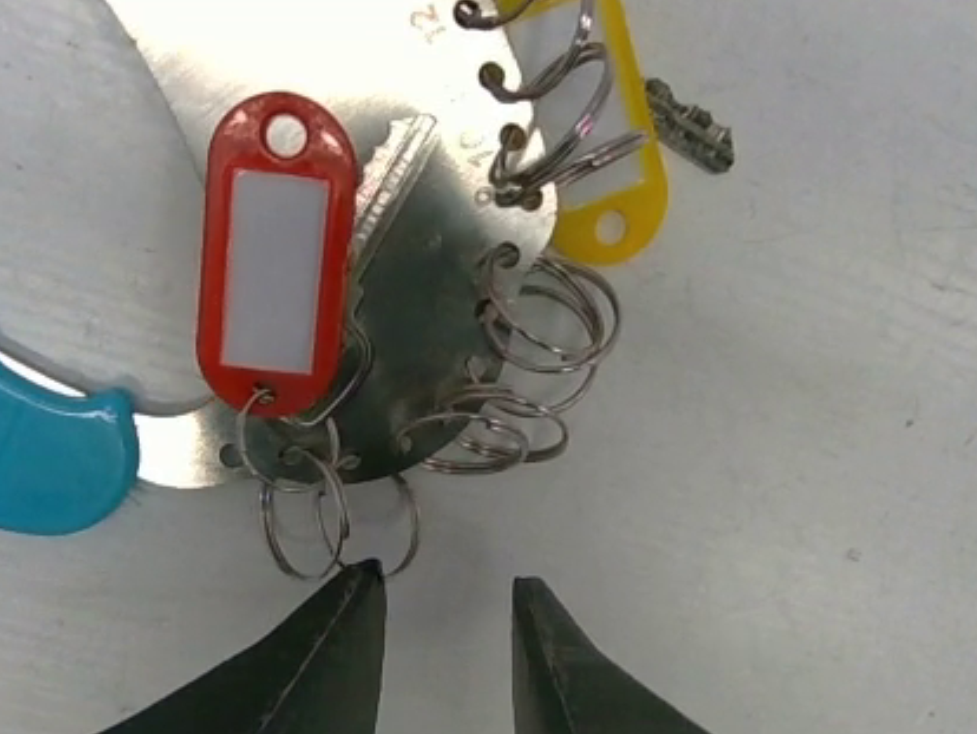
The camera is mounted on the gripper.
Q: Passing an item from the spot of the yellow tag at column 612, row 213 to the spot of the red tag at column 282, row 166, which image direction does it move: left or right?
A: left
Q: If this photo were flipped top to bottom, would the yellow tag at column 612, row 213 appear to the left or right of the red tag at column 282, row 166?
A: right
